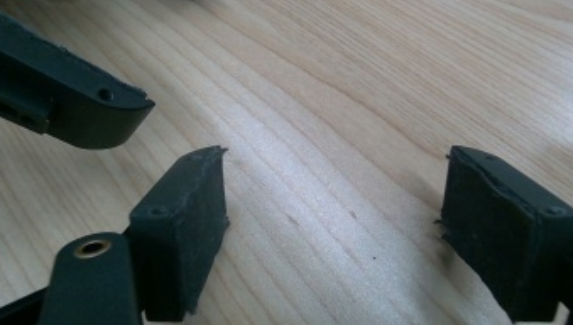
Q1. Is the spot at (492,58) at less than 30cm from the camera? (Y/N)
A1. Y

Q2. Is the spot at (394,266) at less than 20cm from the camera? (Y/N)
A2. Y

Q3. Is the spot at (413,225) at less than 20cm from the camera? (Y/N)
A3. Y

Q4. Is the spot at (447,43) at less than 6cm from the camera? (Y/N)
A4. N

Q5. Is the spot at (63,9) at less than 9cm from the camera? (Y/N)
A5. N

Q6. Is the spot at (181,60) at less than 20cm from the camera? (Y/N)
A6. Y

